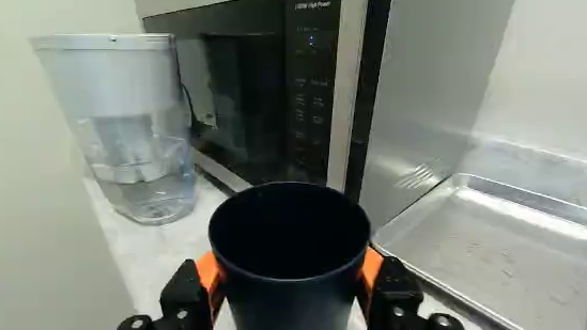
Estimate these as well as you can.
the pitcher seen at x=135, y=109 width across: 154 millimeters
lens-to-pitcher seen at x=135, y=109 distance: 317 millimeters
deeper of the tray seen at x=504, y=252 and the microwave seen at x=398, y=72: the tray
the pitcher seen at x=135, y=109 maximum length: 255 millimeters
